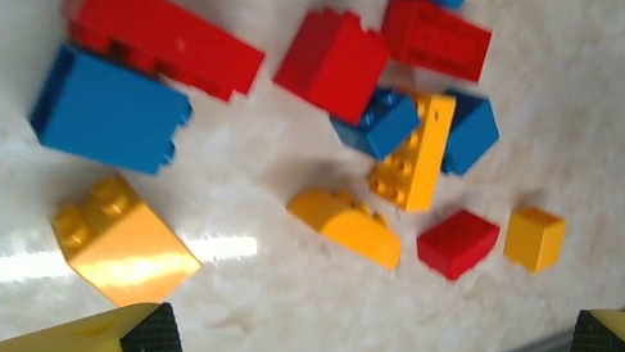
Query: To bring the chunky blue brick at <104, 107> over to the long red brick at <162, 34>, does the robot need to move it down or up in the image?
Result: up
Query: In terms of horizontal position, does the gripper sit left of the long red brick at <162, 34>? (yes/no)
Result: no
Query: Quick check: is the chunky blue brick at <104, 107> left or right of the hand in the frame?
Result: left
